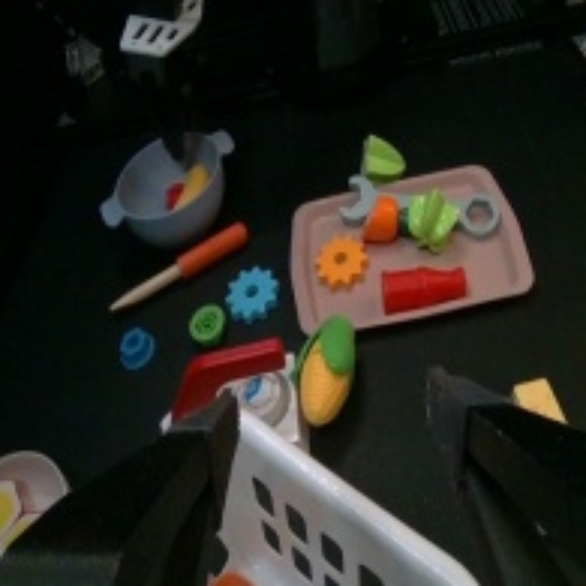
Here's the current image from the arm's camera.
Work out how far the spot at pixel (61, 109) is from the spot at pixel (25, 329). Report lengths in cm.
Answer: 34.7 centimetres.
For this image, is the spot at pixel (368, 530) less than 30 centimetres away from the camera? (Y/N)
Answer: Y.
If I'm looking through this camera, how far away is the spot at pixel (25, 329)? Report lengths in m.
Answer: 0.545 metres.
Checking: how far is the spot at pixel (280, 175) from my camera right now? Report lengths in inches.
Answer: 23.6 inches.
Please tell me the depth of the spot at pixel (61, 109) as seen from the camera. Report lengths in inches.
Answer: 30.6 inches.
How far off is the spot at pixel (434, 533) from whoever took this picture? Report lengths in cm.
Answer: 33.3 centimetres.
